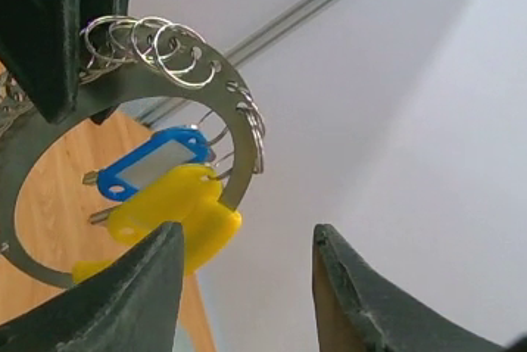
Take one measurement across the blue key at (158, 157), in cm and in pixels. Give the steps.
True size ≈ 4.2 cm
Edges: (97, 186), (205, 136)
Apparent size = √((205 - 97)² + (186 - 136)²) = 119 px
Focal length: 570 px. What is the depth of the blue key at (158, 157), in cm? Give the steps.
Distance = focal length × true size / apparent size = 570 × 4.2 / 119 = 20.1 cm
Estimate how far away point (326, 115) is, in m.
1.004
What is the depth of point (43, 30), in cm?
18.4
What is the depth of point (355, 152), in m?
0.949
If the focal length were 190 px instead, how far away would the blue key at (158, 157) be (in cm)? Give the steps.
Distance = focal length × true size / apparent size = 190 × 4.2 / 119 = 6.7 cm
